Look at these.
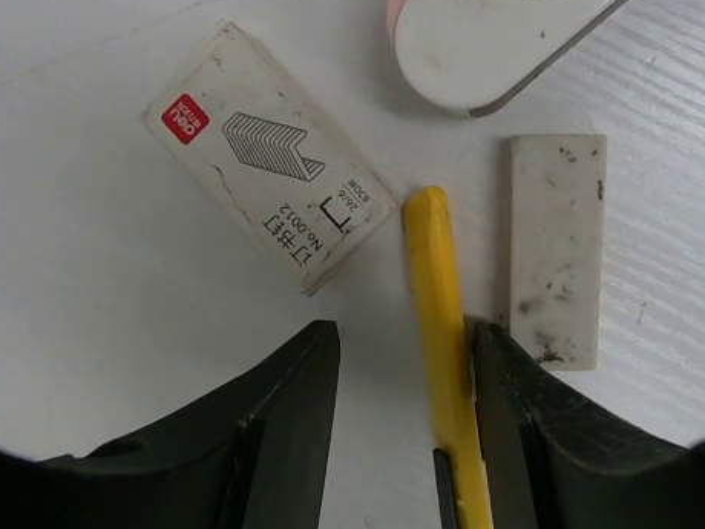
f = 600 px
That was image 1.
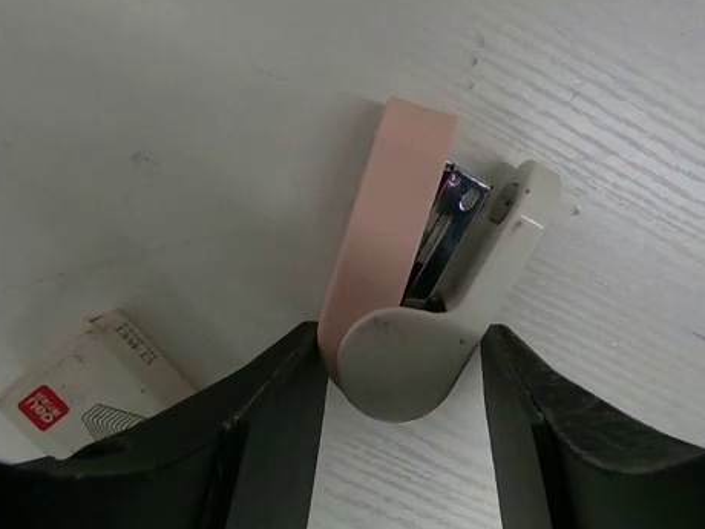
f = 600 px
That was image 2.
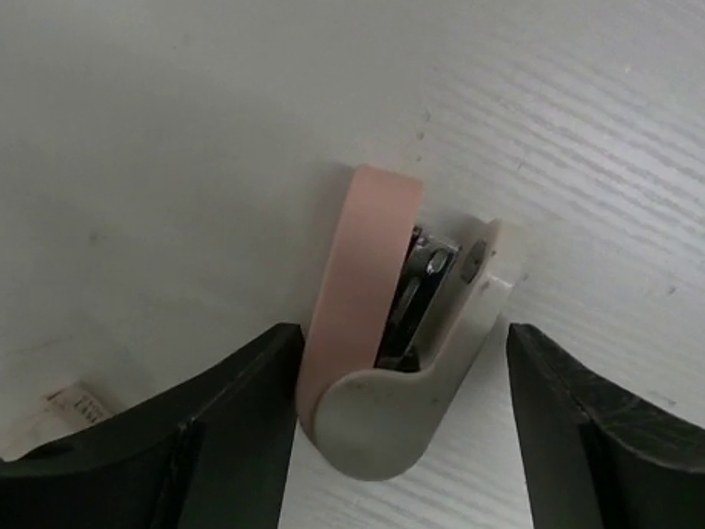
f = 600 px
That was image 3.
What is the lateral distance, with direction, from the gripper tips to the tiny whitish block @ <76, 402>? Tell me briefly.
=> Approximately 3.1 in to the left.
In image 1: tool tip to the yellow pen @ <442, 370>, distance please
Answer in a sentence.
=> It's 0.5 in.
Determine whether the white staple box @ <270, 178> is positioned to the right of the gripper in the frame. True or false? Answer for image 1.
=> False.
